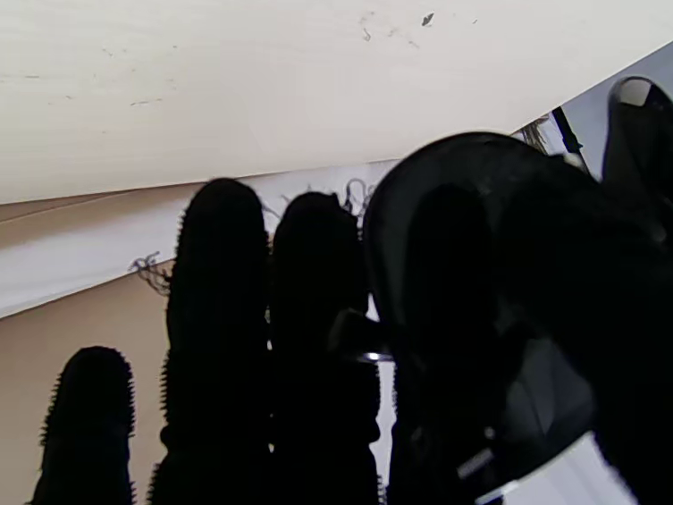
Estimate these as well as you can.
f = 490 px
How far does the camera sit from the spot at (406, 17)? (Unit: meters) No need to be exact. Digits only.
0.36

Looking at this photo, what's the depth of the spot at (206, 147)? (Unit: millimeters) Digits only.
429

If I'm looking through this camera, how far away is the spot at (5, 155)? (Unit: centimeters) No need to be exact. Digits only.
32

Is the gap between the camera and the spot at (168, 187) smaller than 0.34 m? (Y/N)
N

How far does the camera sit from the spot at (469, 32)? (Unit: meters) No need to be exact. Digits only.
0.42

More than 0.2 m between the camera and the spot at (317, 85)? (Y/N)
Y

